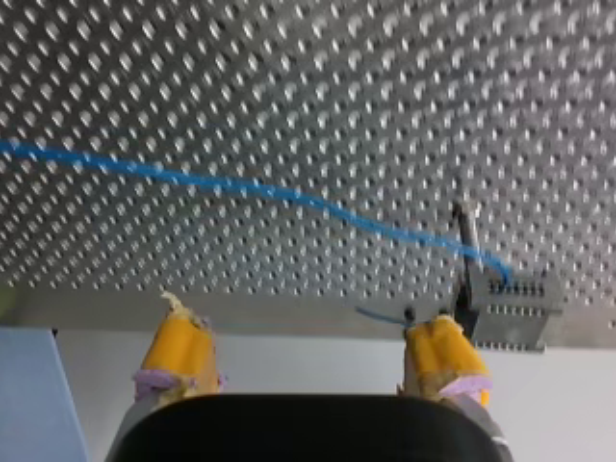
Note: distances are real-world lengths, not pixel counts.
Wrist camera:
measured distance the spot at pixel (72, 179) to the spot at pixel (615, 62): 0.37 m
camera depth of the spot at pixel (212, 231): 0.46 m
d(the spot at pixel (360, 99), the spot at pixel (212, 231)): 0.17 m
